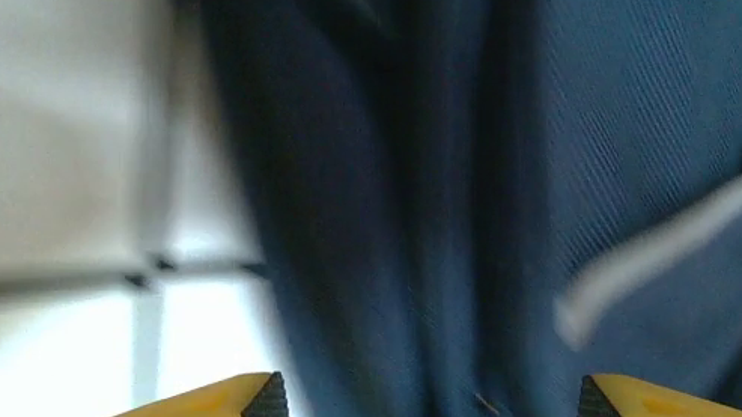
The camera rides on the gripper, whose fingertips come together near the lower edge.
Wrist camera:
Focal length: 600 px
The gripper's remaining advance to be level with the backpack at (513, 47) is 7 centimeters.
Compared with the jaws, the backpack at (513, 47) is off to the right.
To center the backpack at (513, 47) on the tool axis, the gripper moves 2 centimeters right and 4 centimeters up.
